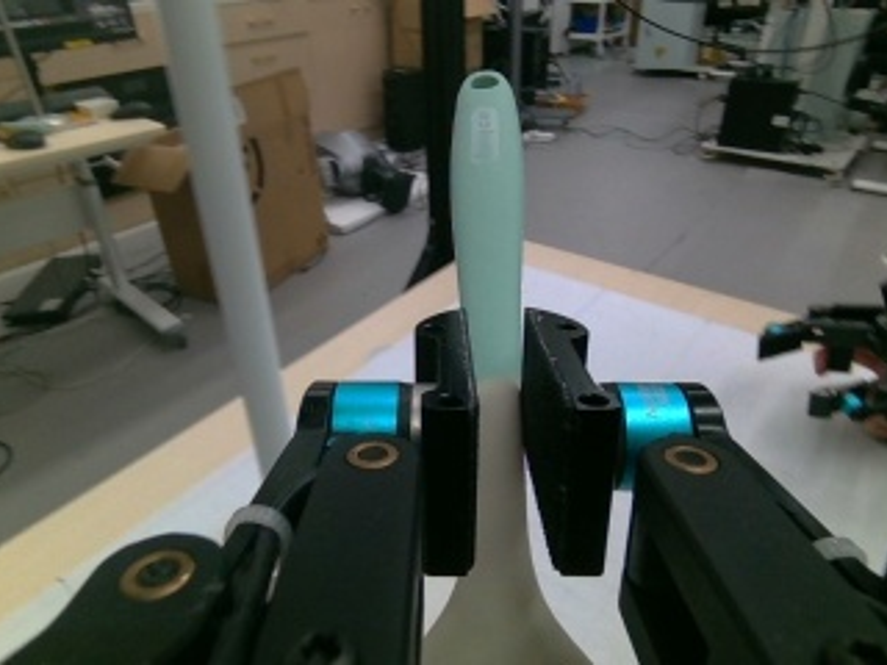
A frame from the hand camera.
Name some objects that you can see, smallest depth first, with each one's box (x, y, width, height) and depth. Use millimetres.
cardboard box: [116, 69, 211, 230]; 2047 mm
black computer tower: [718, 75, 80, 77]; 2938 mm
black computer tower: [383, 66, 44, 86]; 3144 mm
black computer tower: [482, 25, 67, 69]; 4156 mm

